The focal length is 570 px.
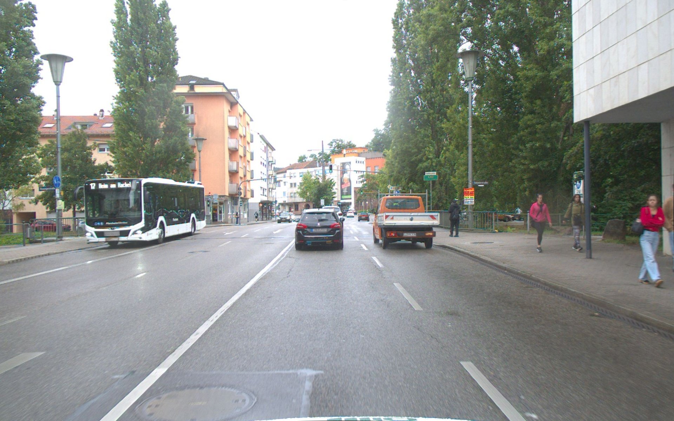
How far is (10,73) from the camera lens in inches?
1181

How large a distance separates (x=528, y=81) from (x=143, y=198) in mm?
19031

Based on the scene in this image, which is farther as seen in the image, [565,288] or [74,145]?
[74,145]

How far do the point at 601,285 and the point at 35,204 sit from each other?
76.9 metres

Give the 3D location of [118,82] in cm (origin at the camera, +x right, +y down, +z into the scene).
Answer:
(-2438, -1287, 6162)

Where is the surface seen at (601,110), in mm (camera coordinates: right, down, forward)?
(6414, -2276, 14039)

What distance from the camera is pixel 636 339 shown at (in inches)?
264

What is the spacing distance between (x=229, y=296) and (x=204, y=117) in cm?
6681

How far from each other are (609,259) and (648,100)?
12.7 ft

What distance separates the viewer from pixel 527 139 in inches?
1133

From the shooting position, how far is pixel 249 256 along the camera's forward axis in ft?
61.3

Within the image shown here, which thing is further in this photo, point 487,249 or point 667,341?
point 487,249

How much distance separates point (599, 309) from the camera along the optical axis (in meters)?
8.74

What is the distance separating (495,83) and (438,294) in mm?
22009

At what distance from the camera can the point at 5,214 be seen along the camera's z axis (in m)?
63.4

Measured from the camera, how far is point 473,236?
965 inches

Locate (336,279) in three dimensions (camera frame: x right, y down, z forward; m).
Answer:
(-0.13, 1.45, 11.97)

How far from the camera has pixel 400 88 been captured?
6301cm

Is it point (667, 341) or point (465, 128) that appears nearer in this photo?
point (667, 341)

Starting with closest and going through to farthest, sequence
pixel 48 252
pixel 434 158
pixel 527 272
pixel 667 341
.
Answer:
1. pixel 667 341
2. pixel 527 272
3. pixel 48 252
4. pixel 434 158

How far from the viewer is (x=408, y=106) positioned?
197 feet

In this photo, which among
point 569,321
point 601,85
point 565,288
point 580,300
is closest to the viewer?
point 569,321

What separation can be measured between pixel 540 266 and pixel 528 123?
1642cm
